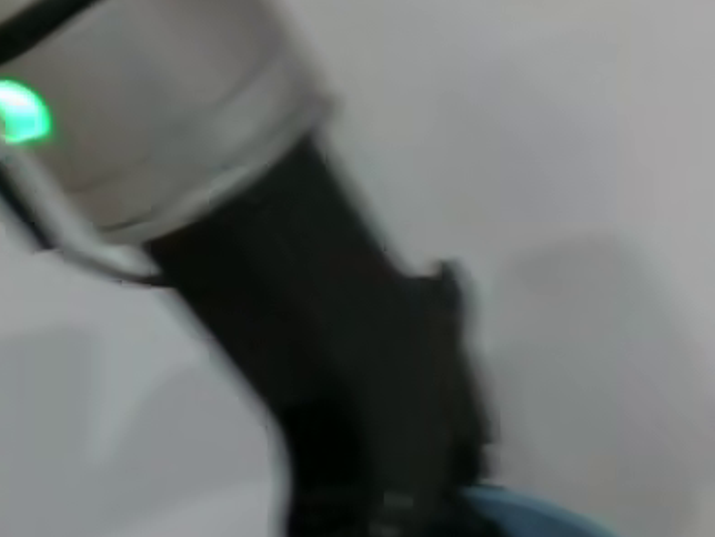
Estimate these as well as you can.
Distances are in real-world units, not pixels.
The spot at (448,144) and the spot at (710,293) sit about 13.6 cm from each other.
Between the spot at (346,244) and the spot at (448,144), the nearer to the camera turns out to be the spot at (346,244).
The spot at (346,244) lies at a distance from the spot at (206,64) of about 5.2 cm.
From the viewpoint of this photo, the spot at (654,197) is 46.4 cm away.
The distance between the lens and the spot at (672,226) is 45.3 cm.
